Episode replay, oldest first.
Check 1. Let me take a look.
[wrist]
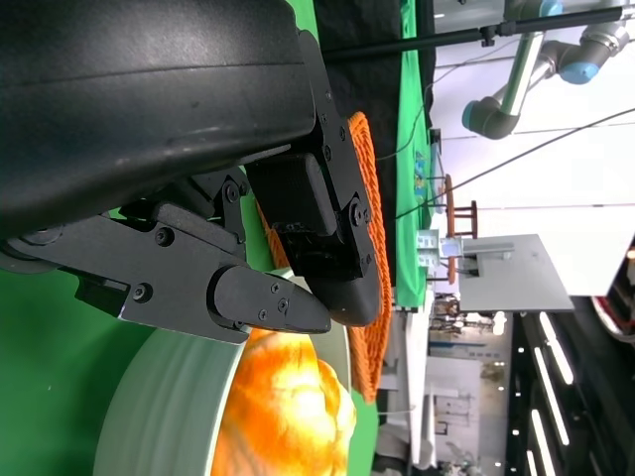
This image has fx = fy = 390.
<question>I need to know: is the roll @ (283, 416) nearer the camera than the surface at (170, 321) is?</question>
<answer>no</answer>
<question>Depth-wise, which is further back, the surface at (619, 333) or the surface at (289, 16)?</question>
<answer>the surface at (619, 333)</answer>
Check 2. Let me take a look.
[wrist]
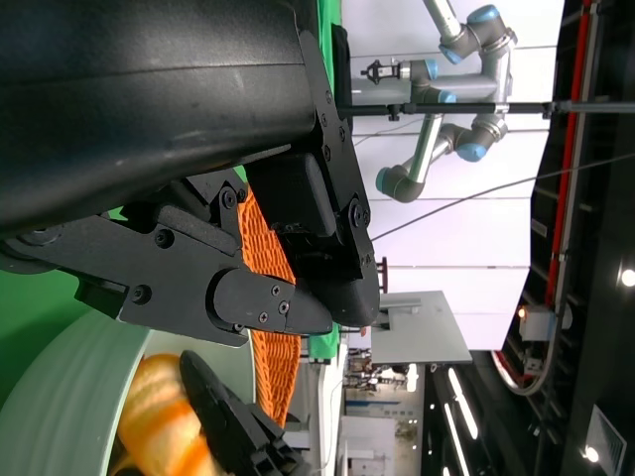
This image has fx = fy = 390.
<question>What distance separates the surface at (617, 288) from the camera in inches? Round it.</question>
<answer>about 141 inches</answer>
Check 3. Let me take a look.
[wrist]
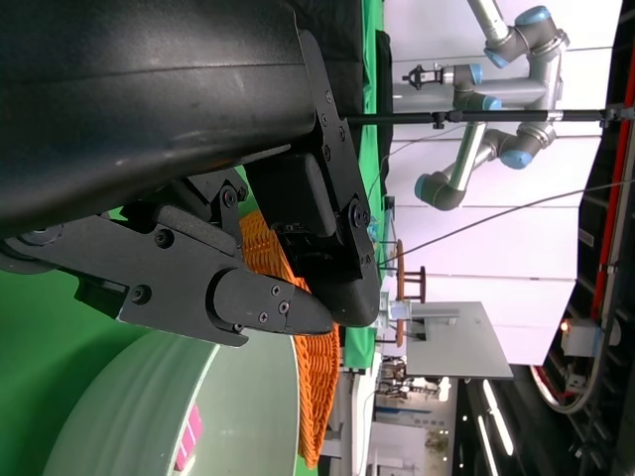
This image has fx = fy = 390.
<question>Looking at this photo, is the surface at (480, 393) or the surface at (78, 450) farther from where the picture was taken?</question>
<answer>the surface at (480, 393)</answer>
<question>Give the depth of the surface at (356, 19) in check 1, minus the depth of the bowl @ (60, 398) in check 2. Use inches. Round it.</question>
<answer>26 inches</answer>
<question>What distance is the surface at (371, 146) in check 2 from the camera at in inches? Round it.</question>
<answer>about 83 inches</answer>
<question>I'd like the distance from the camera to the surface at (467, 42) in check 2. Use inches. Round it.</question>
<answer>about 62 inches</answer>
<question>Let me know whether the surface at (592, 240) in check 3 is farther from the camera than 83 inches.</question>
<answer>yes</answer>
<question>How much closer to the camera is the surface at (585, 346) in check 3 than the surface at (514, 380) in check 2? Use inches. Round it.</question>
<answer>43 inches</answer>
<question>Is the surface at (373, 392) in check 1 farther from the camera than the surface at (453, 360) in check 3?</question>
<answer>no</answer>
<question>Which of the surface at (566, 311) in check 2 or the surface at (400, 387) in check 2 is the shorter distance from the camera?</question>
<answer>the surface at (566, 311) in check 2</answer>
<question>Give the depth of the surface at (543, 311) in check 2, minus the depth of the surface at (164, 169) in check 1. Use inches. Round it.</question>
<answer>176 inches</answer>
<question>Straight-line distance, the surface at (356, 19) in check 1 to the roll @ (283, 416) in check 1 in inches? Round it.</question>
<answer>about 33 inches</answer>
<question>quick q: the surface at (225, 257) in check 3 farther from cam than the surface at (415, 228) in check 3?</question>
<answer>no</answer>
